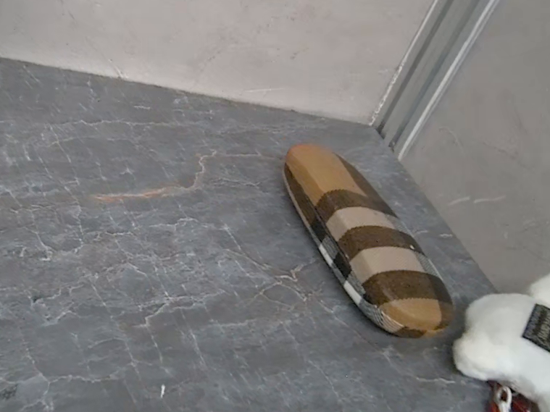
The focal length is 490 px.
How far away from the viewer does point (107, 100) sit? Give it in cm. 39.0 centimetres
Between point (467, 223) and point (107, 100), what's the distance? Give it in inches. 14.2 inches
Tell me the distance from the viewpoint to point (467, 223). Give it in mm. 519 millimetres
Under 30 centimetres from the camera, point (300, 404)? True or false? true
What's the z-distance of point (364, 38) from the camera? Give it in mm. 535 millimetres
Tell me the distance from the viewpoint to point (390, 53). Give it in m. 0.557 metres
